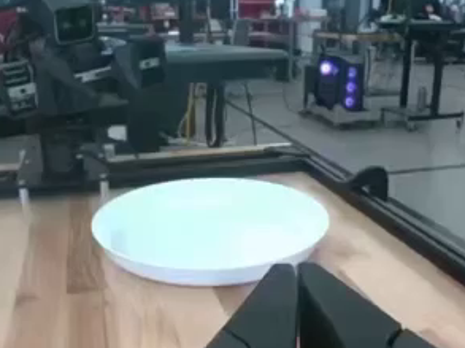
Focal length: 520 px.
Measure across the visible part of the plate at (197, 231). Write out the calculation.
Real size ≈ 24.5 cm
Edges: (92, 232), (326, 232)
Apparent size = 326 - 92 = 234 px
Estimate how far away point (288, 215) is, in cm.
62.8
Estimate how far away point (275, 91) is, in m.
5.689
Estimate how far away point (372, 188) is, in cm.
70.7
